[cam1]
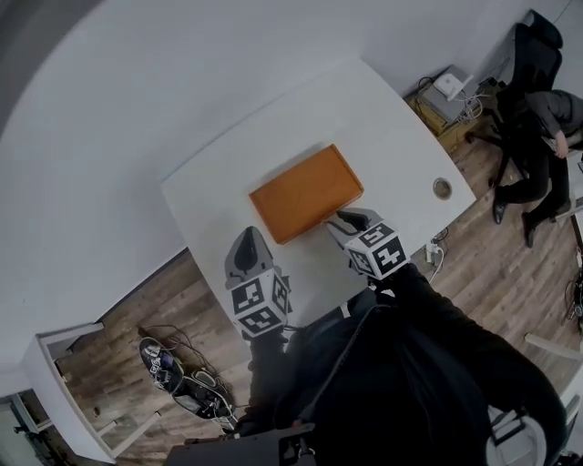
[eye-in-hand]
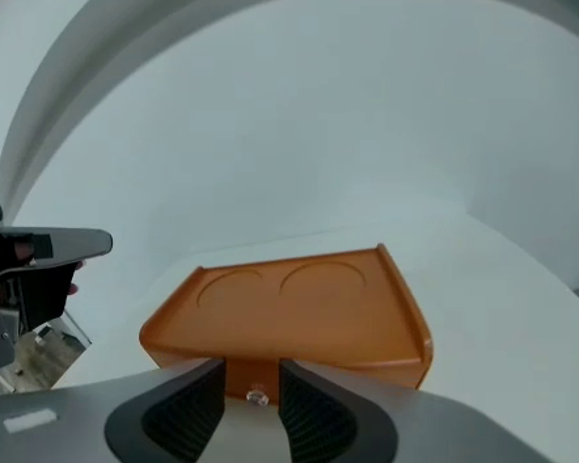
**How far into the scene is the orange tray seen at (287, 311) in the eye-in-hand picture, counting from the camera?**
I'd estimate 15.8 cm.

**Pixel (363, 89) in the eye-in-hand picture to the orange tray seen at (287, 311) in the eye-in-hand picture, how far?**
Around 45.2 cm.

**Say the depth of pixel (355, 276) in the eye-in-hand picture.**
18.6 cm or so.

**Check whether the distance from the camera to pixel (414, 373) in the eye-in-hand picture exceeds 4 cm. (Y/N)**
Y.

